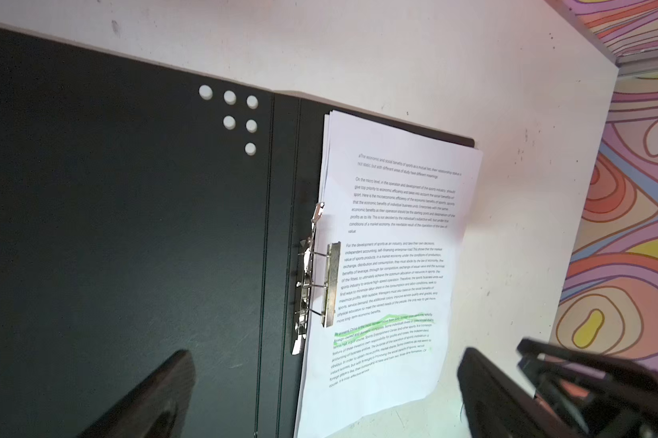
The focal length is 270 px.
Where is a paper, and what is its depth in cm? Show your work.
Location: (397, 181)
Opposite edges: (376, 411), (404, 131)
Apparent size = √((404 − 376)² + (411 − 131)²) = 281 px
Physical size ≈ 30.6 cm
Distance from the camera = focal length × physical size / apparent size = 270 × 30.6 / 281 = 29.4 cm
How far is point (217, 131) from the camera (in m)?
0.178
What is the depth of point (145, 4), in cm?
14.8
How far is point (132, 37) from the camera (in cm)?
14.8
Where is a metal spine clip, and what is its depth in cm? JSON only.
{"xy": [304, 285], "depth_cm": 23.5}
